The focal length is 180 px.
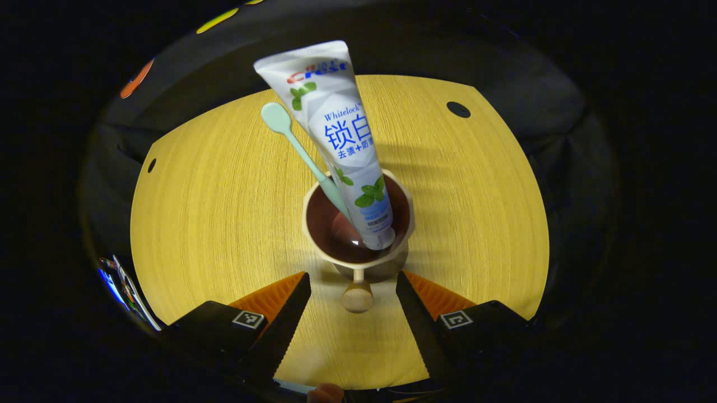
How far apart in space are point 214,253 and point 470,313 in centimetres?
34.8

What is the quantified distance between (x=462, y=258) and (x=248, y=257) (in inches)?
12.50

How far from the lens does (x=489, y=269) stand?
209 mm

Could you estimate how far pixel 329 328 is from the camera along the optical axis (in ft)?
0.65

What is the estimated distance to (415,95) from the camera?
0.29 metres

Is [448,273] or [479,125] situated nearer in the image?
[448,273]

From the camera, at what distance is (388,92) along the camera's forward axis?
29.6 cm

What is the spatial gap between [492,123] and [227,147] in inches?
22.84

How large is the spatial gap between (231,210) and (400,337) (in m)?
0.35

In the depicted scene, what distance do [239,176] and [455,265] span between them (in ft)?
1.25

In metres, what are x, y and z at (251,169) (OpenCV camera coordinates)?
(-0.180, -0.069, 0.264)

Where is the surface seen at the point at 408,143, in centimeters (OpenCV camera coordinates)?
(8.4, -11.4, 26.6)

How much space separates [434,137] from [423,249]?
0.689ft

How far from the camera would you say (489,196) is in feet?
0.79

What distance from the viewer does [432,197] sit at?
24.3 cm

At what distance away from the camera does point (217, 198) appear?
9.94 inches

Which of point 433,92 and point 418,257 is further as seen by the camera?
point 433,92

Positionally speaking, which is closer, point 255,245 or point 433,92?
point 255,245

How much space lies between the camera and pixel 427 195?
9.61 inches

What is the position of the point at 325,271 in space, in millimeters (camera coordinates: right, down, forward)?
(-41, 100, 221)

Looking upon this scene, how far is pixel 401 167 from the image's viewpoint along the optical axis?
0.26 metres
